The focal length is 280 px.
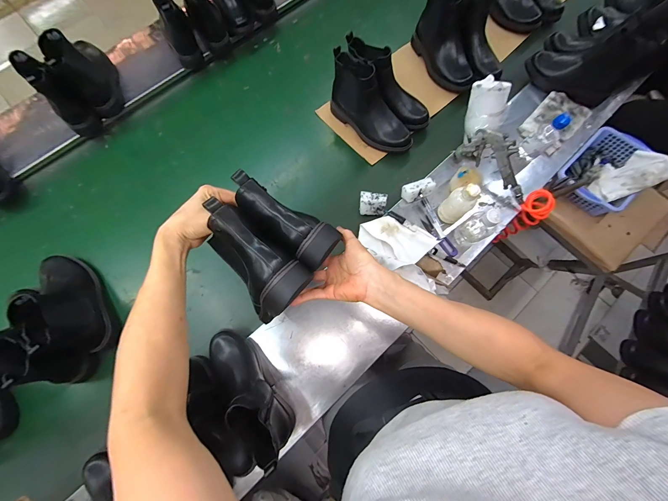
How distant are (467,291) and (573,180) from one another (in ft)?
2.731

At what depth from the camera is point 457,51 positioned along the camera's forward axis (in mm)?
831

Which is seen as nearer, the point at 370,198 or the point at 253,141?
the point at 370,198

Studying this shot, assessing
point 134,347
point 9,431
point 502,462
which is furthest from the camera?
point 9,431

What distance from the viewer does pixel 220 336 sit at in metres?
0.603

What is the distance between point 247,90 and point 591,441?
3.418 feet

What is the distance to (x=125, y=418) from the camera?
0.798 feet

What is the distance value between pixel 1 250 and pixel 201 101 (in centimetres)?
66.3

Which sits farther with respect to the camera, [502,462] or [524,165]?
[524,165]

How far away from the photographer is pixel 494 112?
68.0 cm

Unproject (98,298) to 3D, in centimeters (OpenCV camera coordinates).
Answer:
(-56.3, 11.5, 67.0)

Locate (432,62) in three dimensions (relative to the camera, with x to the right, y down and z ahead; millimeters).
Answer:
(307, -589, 878)

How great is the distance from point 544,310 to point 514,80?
1154 millimetres

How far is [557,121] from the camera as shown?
66.1cm

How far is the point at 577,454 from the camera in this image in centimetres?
19.8

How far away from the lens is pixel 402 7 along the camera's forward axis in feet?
3.241

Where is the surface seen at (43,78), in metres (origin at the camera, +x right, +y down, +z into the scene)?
(-0.695, -0.411, 0.671)

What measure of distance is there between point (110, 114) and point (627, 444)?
1183 mm

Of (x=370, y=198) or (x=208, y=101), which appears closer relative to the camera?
(x=370, y=198)

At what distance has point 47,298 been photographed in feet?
1.828

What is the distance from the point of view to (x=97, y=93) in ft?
2.527

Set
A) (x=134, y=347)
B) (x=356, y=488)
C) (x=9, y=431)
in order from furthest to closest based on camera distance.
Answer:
(x=9, y=431) > (x=134, y=347) > (x=356, y=488)

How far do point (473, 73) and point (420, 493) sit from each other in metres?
1.000
